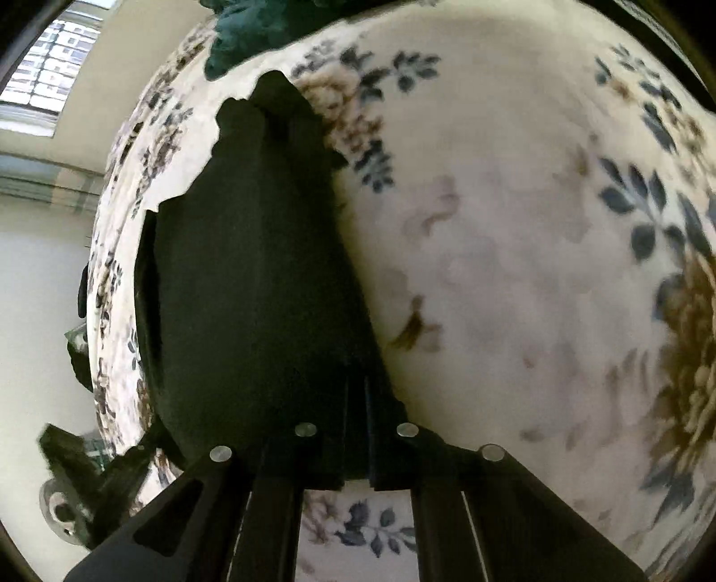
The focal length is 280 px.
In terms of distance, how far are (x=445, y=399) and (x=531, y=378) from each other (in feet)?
0.176

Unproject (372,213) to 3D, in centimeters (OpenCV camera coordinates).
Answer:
(1.2, -6.4, 18.4)

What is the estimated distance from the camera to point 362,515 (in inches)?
6.93

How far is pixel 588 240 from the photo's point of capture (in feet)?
0.391

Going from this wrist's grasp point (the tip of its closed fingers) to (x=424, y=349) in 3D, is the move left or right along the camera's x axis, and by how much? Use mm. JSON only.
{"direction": "right", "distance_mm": 40}

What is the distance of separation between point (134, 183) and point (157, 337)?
0.465 m

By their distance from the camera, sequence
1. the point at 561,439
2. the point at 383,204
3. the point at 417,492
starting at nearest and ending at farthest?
the point at 417,492
the point at 561,439
the point at 383,204

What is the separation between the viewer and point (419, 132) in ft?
0.552

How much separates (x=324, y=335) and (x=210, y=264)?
14.4cm

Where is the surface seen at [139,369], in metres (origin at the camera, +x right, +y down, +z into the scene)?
(-0.353, 0.101, 0.350)

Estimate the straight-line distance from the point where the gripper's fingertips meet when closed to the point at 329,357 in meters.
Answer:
0.036

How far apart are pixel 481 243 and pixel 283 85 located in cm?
23.3

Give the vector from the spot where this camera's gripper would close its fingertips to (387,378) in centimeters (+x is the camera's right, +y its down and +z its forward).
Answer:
(1.9, 0.8, 4.2)

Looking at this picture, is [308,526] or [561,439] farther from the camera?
[308,526]

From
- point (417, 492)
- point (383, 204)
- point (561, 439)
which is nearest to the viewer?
point (417, 492)

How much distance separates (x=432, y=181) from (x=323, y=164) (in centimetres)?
8.6

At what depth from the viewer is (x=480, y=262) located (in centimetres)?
15.2

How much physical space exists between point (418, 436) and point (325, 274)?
0.119 metres

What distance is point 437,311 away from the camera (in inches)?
6.39

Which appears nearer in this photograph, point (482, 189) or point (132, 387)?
point (482, 189)

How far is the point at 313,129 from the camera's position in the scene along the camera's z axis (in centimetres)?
20.0

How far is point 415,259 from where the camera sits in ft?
0.557

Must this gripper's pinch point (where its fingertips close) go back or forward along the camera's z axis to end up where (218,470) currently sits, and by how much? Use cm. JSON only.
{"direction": "back", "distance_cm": 7.2}

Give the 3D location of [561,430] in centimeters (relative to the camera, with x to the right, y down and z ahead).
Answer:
(12.3, 7.3, 12.1)

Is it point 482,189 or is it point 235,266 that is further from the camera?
point 235,266

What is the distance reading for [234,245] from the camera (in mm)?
215

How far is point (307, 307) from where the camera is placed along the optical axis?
16.5 centimetres
